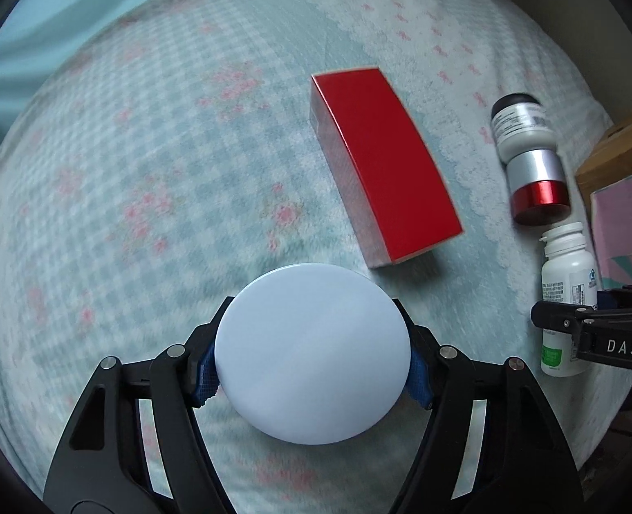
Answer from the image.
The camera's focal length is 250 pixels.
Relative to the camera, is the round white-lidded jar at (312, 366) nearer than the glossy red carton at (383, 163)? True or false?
true
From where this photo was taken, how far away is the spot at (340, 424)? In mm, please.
The camera is 70 millimetres from the spot at (340, 424).
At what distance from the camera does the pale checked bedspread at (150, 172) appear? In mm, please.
133 millimetres from the camera.
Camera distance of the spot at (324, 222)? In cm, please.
The depth is 13.8 centimetres.
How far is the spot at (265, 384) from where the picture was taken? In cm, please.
Roughly 7.3 centimetres from the viewpoint.
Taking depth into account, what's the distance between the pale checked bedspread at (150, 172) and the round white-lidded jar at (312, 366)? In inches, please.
roughly 6.0 inches
